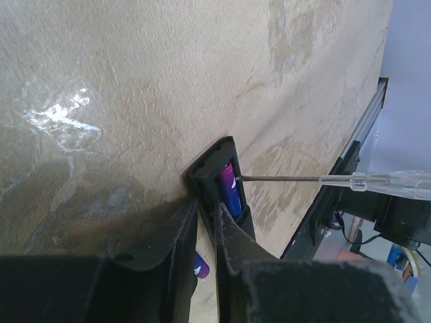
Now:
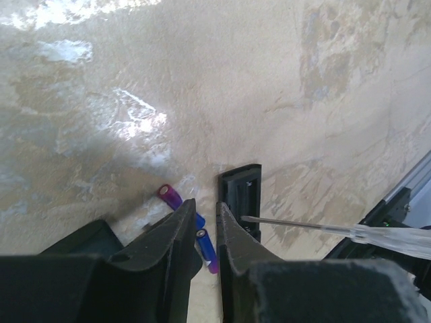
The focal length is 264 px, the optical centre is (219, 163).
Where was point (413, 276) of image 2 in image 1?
[375, 222]
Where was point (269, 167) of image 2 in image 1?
[246, 160]
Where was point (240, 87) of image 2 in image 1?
[207, 73]
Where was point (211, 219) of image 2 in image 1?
hidden
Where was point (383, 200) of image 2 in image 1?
[340, 158]
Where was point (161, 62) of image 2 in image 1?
[96, 55]
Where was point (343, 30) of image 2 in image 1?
out of view
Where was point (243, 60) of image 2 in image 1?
[207, 35]
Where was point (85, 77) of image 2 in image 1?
out of view
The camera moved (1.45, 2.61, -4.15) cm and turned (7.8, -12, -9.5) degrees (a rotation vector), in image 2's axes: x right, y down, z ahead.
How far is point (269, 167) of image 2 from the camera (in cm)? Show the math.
Match in image 1: (246, 160)
Lens distortion: small
With the camera's turn undone = (246, 160) rotated by (-7.8, 12, 9.5) degrees = (301, 206)
Shift in y = 206 - 167 = 39 px
Pixels from centre = 206 - 163 = 43 px
Depth = (focal length × move down - pixels from centre × move ahead) / shift = (264 × 2.61 - 43 × (-4.15)) / 39 = (689.04 - (-178.45)) / 39 = 867.49 / 39 = 22.2 cm
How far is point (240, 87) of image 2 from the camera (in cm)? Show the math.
Match in image 1: (207, 73)
Lens distortion: small
With the camera's turn undone = (207, 73) rotated by (-7.8, 12, 9.5) degrees = (274, 114)
Shift in x = 274 - 240 = 34 px
Pixels from centre = 274 - 219 = 55 px
Depth = (focal length × move right - pixels from centre × move ahead) / shift = (264 × 1.45 - 55 × (-4.15)) / 34 = (382.8 - (-228.25)) / 34 = 611.05 / 34 = 18.0 cm
